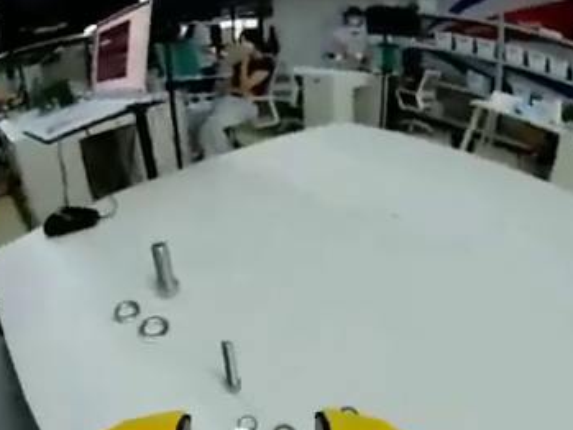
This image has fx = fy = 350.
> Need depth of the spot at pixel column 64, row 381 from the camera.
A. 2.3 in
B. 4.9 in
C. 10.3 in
C
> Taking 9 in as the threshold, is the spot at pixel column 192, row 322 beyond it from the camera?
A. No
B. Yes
B
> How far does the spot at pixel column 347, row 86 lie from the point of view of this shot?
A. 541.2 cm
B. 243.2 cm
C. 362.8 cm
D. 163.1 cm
C
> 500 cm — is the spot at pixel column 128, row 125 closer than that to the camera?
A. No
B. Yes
B
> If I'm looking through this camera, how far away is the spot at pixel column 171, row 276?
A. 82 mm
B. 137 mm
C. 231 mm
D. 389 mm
D
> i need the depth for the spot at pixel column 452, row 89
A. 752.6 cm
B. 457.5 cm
B
